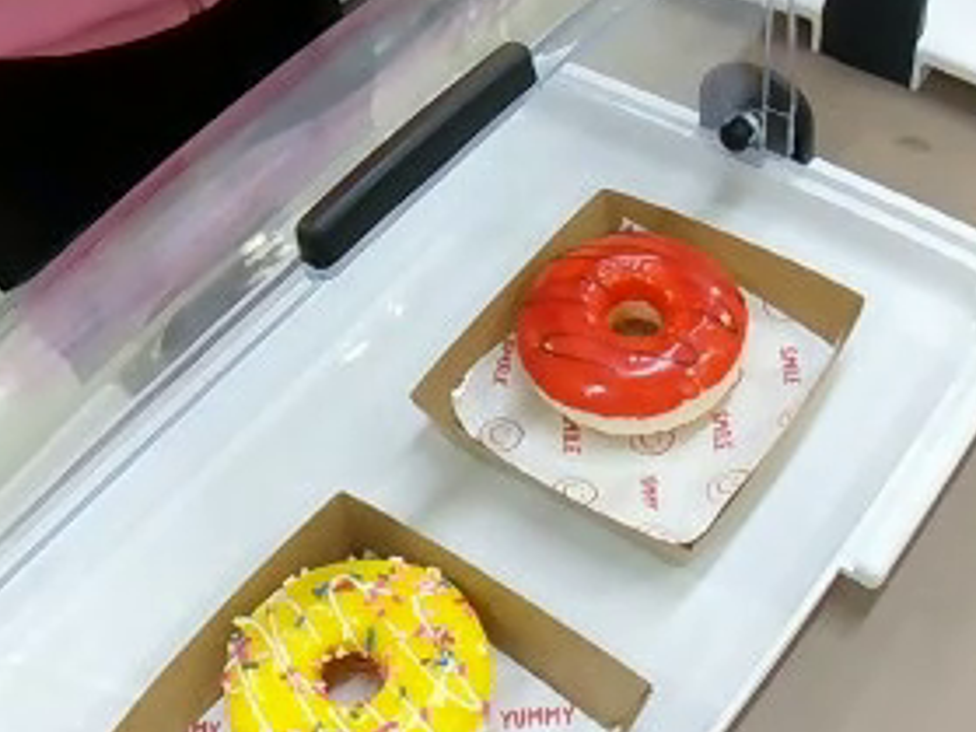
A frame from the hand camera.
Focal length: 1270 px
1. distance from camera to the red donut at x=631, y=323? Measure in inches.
Looks like 19.8 inches.
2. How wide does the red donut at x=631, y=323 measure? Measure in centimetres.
Just about 9.2 centimetres.
